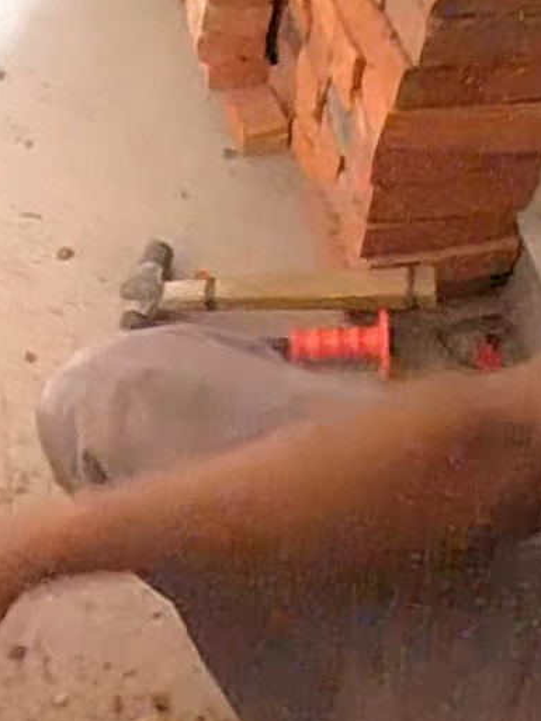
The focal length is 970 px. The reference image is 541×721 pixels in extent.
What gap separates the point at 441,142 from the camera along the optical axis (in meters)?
0.798

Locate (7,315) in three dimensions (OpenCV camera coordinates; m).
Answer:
(-0.257, -0.045, 0.943)

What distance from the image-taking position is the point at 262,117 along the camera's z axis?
105.0 cm

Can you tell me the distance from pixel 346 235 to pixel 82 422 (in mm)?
440

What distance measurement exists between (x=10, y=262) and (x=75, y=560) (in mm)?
546

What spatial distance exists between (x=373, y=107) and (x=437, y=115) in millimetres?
54

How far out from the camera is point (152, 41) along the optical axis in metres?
1.286

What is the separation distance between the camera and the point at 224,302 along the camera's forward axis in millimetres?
913

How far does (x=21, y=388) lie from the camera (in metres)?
0.912

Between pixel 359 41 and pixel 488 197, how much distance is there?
18.2cm

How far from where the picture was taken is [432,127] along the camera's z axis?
30.76 inches

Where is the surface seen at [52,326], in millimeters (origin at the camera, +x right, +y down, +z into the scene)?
(-212, -34, 941)

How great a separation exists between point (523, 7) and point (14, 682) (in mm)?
642

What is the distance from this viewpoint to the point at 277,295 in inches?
35.36

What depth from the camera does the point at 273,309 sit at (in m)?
0.904

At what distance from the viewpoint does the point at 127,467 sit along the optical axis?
1.718 ft

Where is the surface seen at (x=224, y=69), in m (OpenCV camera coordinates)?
(-0.054, -0.339, 1.107)

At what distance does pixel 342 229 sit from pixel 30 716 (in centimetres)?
49.9
